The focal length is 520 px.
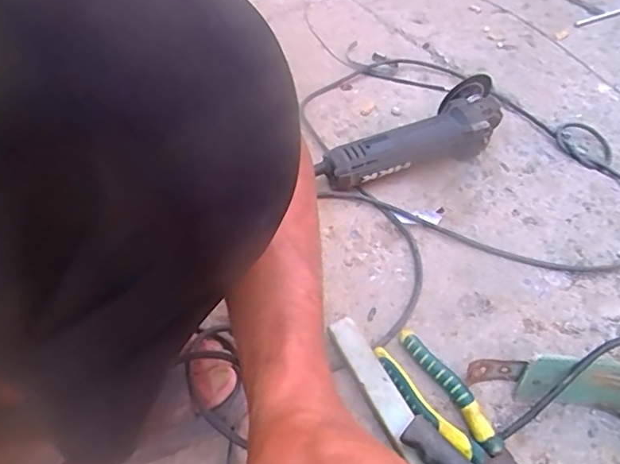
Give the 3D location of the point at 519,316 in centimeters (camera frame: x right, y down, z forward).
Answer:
(22.4, 9.0, 56.8)

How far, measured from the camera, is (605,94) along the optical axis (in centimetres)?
89.5

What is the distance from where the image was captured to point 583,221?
2.205 feet

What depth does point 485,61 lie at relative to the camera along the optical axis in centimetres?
96.9

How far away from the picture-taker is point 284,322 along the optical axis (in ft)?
0.865

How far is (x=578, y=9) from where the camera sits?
1.128 meters

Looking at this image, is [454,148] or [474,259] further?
[454,148]

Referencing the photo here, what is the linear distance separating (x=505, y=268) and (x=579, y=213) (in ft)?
0.502

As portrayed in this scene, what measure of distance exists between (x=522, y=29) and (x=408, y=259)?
72.8 cm

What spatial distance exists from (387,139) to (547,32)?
60.7 cm

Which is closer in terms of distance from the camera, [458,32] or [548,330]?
[548,330]

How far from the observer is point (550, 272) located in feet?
1.998

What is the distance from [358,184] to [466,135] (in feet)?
0.545

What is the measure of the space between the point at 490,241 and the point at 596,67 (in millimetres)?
533

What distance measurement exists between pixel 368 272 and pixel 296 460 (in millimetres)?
406

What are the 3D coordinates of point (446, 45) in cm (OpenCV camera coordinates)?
(26.5, -36.3, 100.3)

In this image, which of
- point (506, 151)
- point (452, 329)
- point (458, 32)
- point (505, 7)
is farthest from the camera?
point (505, 7)

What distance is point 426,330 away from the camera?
1.815ft

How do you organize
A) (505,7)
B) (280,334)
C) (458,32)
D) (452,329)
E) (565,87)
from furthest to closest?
1. (505,7)
2. (458,32)
3. (565,87)
4. (452,329)
5. (280,334)

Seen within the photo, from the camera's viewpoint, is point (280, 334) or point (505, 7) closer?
point (280, 334)

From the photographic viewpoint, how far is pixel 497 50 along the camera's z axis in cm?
99.7

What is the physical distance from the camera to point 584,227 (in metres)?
0.664

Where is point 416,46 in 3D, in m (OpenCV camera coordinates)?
(0.212, -0.369, 1.023)
